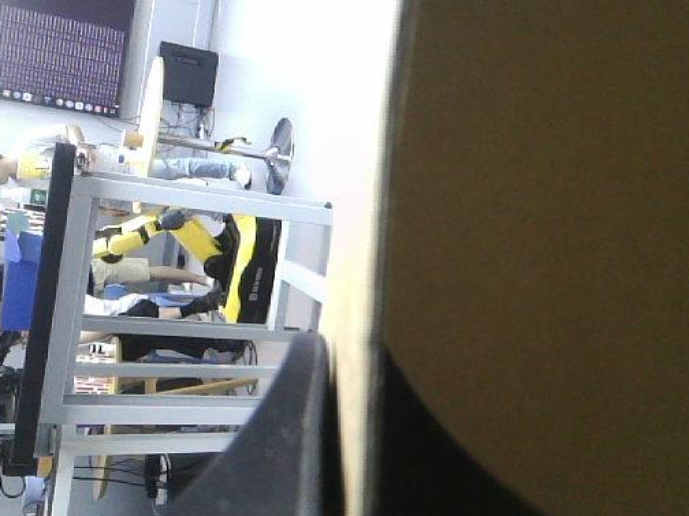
**Question:** Quick one: pixel 17,66 nearer the lens than pixel 495,504? Reply YES or NO.
**Answer:** NO.

**Question:** Quick one: pixel 152,508 nearer the lens than pixel 4,8? Reply YES or NO.
**Answer:** YES.

**Question:** What's the distance from my viewpoint to pixel 44,66 in feet? Round it. Digits only.
**Answer:** 15

**Question:** Can you estimate how far pixel 152,508 is from pixel 495,504 in feet? Round it. Digits only.
**Answer:** 13

**Question:** Distance of pixel 55,66 from the lens in feet? Round it. Digits only.
**Answer:** 15

